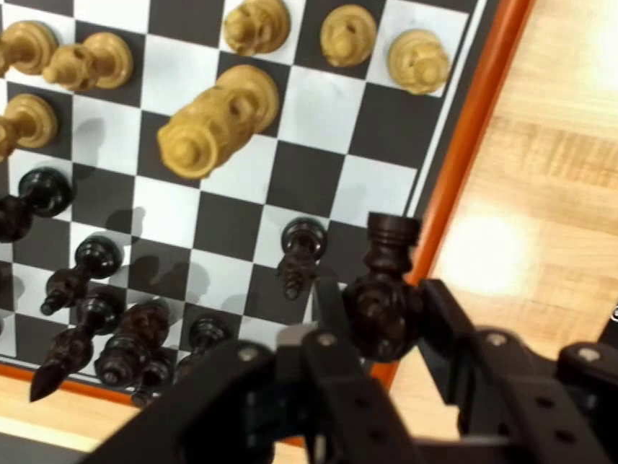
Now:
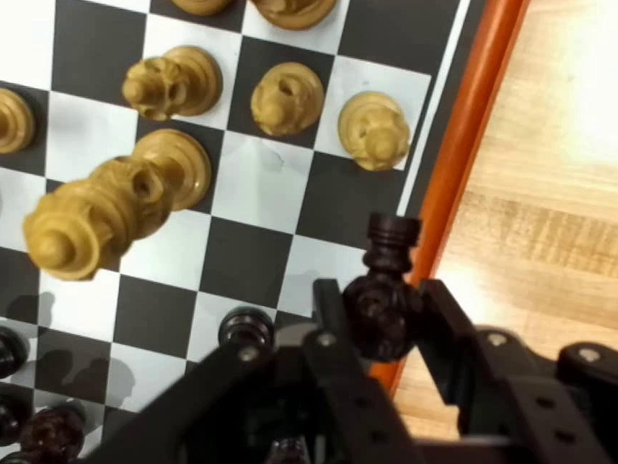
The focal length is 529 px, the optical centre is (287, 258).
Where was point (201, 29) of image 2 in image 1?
out of view
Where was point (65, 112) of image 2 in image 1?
[158, 53]
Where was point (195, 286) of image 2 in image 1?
[262, 200]
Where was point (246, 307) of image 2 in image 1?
[304, 217]
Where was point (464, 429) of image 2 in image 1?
on the gripper
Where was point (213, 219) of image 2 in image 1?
[279, 142]
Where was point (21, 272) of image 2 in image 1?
[118, 190]
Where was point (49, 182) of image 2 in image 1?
[143, 113]
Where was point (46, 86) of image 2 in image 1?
[143, 30]
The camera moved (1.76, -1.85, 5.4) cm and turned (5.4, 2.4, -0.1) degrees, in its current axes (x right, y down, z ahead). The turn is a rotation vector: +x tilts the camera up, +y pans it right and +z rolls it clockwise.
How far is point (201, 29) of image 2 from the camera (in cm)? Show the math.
Match in image 1: out of view, so can't triangulate
Estimated depth ≈ 21.8 cm
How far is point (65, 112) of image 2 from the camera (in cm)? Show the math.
Match in image 1: (158, 53)
Lens distortion: small
Corrected for the turn = (158, 53) rotated by (-5.4, -2.4, 0.1) degrees = (139, 106)
Parallax in x = 139 − 65 = 74 px
Pixels from centre = 139 − 287 = -148 px
Depth = (focal length × move right − pixels from centre × move ahead) / parallax = (529 × 1.76 − (-148) × 5.4) / 74 = (931.04 − (-799.2)) / 74 = 1730.24 / 74 = 23.4 cm
